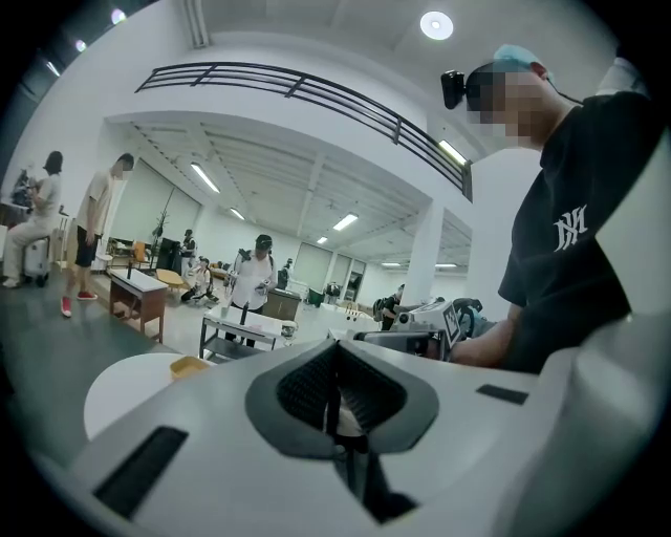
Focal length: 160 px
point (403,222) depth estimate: 3.0 m
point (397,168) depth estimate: 1.6 m
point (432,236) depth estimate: 1.7 m
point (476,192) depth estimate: 2.0 m
